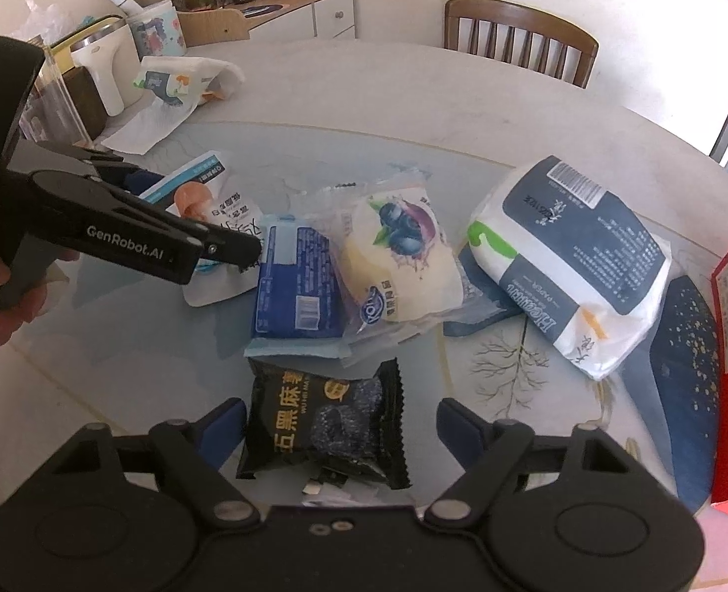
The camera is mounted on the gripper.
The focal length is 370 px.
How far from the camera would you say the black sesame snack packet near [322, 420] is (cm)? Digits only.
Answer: 13.7
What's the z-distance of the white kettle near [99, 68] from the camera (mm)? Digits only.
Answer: 308
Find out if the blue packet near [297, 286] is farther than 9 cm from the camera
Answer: Yes
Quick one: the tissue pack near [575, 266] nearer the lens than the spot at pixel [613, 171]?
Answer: Yes
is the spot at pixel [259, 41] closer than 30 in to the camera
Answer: Yes
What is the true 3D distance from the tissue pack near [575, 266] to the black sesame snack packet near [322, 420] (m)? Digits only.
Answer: 0.150
